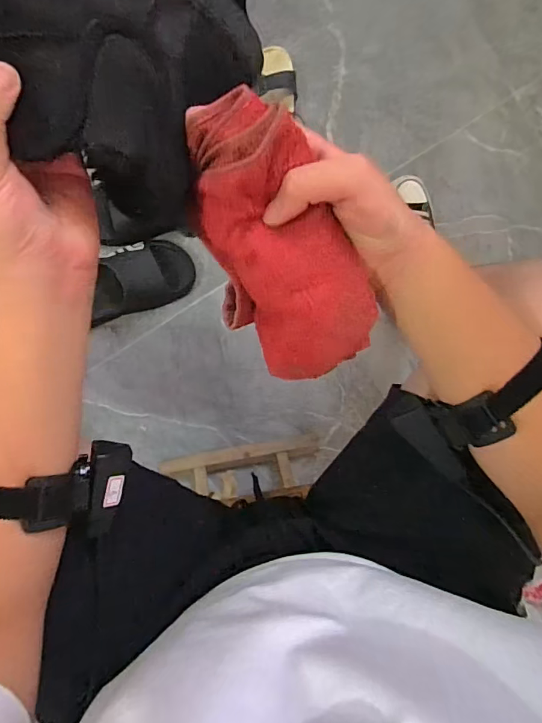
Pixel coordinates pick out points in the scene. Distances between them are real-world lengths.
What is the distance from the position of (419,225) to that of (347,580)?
0.27 metres

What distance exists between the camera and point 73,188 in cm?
28.3

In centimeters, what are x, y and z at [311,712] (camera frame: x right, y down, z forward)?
(2.3, 19.4, 25.7)

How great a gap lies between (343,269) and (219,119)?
119 millimetres

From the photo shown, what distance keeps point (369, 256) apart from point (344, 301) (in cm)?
4.0

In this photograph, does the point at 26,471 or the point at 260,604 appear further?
the point at 260,604

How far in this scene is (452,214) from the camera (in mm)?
942

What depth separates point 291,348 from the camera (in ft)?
1.08

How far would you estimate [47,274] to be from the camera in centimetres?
26.4

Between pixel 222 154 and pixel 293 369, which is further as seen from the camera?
pixel 293 369

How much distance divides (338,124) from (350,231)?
0.71 m

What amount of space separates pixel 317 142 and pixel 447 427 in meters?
0.23

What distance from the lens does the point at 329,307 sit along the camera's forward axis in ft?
0.99

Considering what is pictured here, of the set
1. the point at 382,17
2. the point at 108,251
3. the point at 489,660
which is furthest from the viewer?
the point at 382,17

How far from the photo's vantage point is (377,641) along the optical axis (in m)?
0.30

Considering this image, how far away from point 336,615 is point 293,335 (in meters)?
0.20

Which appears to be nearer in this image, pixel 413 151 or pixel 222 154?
pixel 222 154

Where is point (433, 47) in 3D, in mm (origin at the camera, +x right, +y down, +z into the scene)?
(321, -621, 868)

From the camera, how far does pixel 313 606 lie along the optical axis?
1.102 ft

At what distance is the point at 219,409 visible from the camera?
0.87m

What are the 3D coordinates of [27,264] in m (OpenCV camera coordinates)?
(-0.140, -0.056, 0.253)

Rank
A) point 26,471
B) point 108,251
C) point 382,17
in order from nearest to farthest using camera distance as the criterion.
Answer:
point 26,471
point 108,251
point 382,17

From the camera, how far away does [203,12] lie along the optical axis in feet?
0.88
